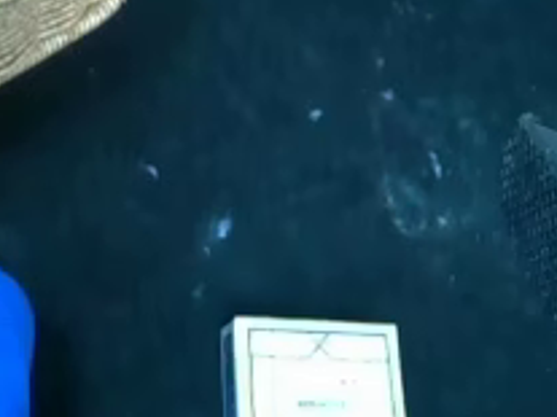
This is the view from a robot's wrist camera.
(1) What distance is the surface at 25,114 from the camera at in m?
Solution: about 0.324 meters
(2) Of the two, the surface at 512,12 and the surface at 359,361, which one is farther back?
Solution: the surface at 512,12
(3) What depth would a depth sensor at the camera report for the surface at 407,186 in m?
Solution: about 0.370 meters
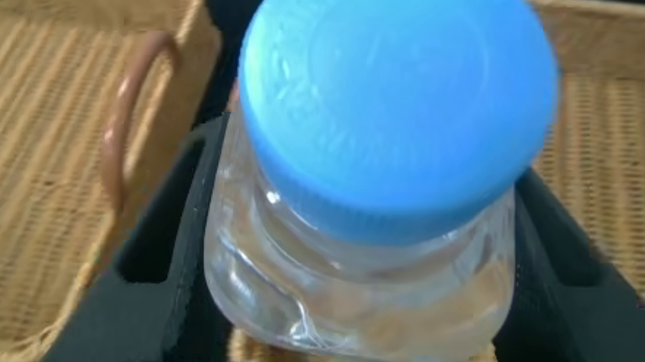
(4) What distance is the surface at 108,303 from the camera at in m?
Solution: about 0.085 meters
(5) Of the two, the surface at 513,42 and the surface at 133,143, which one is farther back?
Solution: the surface at 133,143
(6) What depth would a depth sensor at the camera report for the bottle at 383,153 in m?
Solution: about 0.067 meters
